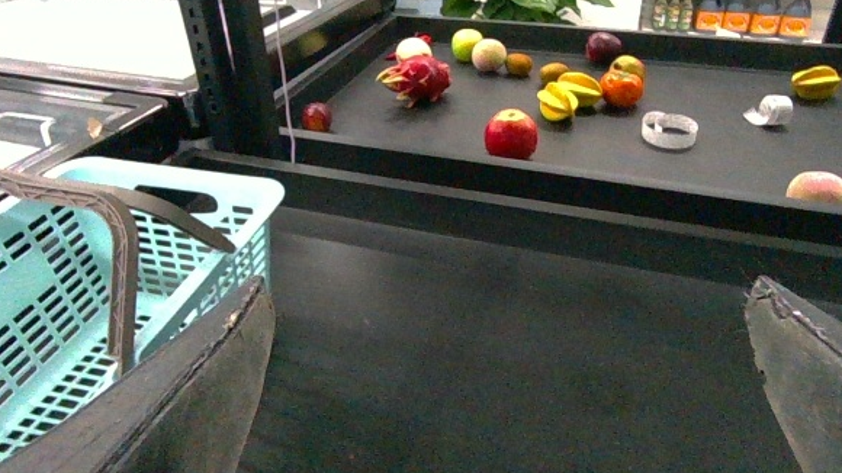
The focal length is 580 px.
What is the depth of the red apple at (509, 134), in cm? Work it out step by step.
Physical size ≈ 9.1 cm
Endpoints: (485, 134), (537, 134)
Size in pixels = 537 - 485 = 52 px
Distance = focal length · physical size / size in pixels = 580 · 9.1 / 52 = 101.5 cm
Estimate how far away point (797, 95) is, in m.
1.231
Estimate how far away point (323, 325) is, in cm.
69.1
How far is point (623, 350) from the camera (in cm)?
65.1
